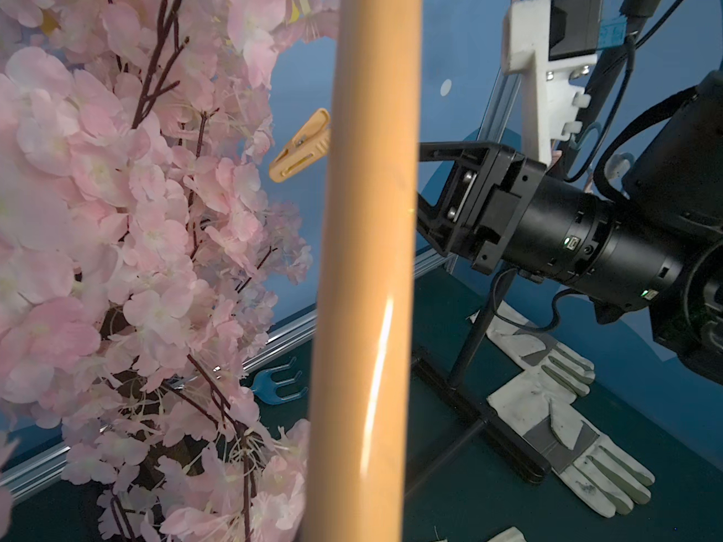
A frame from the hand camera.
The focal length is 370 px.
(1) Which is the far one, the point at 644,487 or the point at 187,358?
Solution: the point at 644,487
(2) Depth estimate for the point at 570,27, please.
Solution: 8.3 inches
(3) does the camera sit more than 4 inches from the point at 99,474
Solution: yes
